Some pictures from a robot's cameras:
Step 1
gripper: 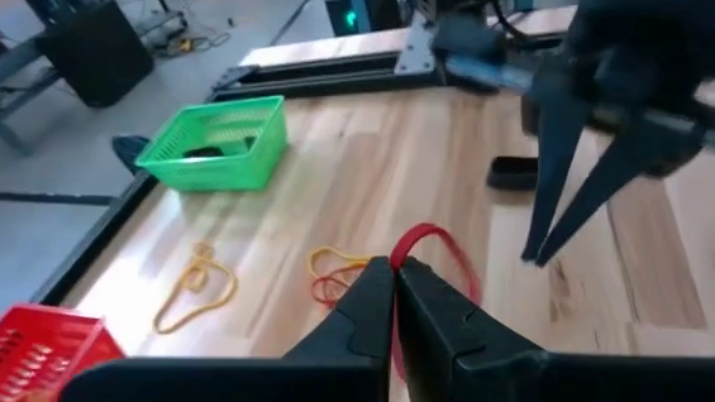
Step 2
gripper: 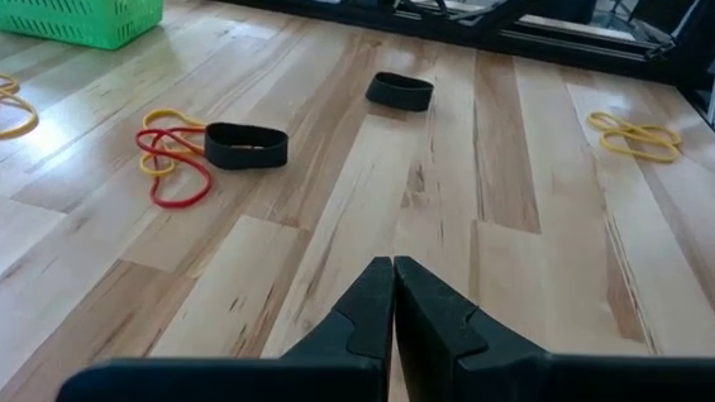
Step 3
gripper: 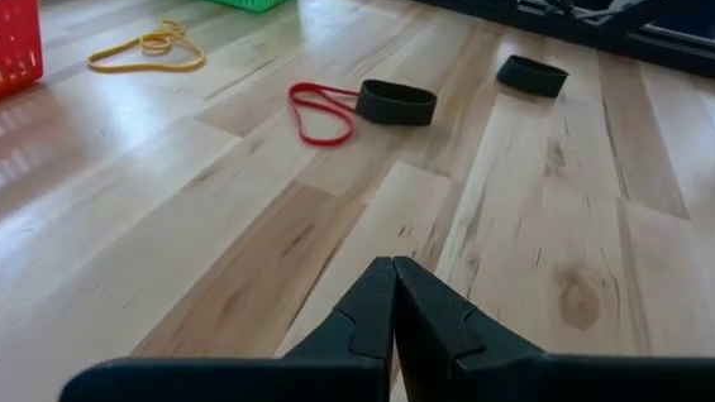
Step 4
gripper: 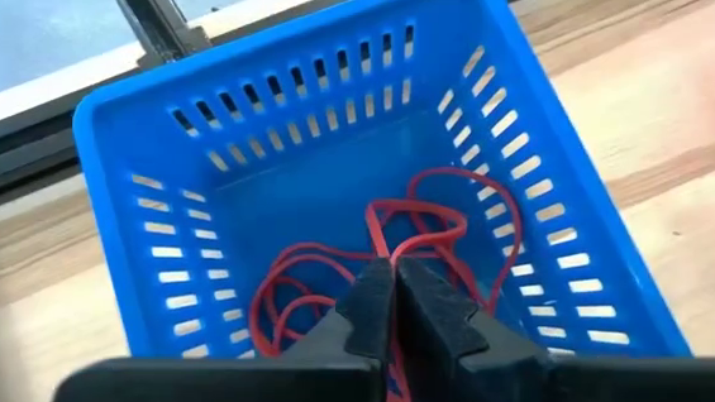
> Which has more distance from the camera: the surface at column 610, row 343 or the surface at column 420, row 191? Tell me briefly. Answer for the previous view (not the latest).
Looks like the surface at column 420, row 191.
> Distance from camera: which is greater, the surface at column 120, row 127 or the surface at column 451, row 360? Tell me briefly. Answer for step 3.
The farther one is the surface at column 120, row 127.
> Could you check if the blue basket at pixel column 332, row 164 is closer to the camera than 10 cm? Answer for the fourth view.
no
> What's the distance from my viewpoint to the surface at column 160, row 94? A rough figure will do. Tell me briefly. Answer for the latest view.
10 cm or so.
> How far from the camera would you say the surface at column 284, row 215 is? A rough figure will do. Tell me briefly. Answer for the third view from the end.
24 cm or so.
